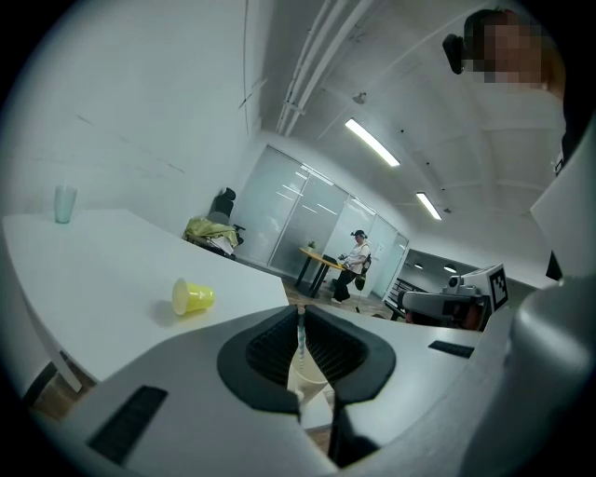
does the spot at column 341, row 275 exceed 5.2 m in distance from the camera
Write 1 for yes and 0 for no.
0
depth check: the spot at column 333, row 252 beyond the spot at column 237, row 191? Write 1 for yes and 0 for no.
1
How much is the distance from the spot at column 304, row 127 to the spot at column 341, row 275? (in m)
3.2 m
